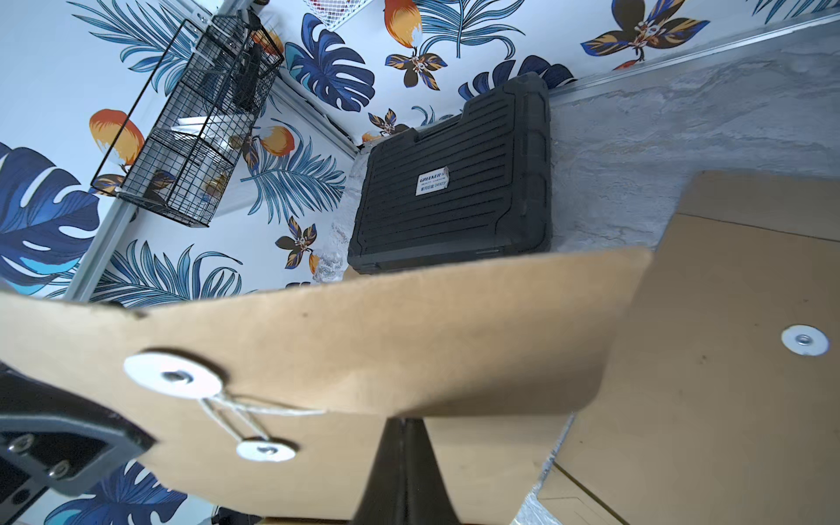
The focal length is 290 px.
The forward offset of the black box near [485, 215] from the gripper's fingertips along the approach axis is 33 centimeters.
Centering the tool tip on the black box calls for a sideways translation of 11 centimeters right.
